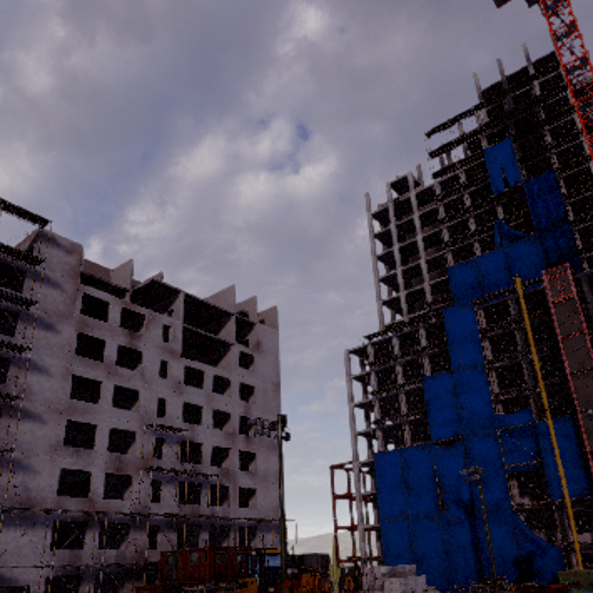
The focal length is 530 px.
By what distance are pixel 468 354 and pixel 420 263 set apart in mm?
20502

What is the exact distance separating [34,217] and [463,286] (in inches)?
1977

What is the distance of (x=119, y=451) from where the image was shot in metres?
51.0

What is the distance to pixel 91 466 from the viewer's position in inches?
1764

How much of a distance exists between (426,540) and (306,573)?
1252 inches

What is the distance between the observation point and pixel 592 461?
4914cm

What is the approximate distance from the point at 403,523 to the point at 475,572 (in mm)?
9527

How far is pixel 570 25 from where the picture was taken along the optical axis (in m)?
58.7

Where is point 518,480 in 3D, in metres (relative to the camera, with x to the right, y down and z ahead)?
(25.59, 21.21, 58.76)

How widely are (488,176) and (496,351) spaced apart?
25240mm

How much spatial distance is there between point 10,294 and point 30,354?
5.09m

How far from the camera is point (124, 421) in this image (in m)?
48.8

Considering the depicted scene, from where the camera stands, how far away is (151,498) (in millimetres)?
48060

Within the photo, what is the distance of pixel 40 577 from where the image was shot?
1518 inches

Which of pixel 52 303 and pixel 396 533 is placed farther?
pixel 396 533

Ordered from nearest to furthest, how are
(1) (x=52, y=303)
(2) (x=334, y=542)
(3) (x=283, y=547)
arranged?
(3) (x=283, y=547), (1) (x=52, y=303), (2) (x=334, y=542)

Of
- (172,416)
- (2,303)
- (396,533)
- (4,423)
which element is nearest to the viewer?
(4,423)

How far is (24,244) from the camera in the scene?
50.4 meters

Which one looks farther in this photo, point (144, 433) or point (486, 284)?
point (486, 284)

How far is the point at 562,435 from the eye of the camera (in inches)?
2058

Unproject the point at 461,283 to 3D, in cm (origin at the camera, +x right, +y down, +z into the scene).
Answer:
(2207, -153, 7042)

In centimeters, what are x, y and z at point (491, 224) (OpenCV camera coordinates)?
(2613, -928, 7112)
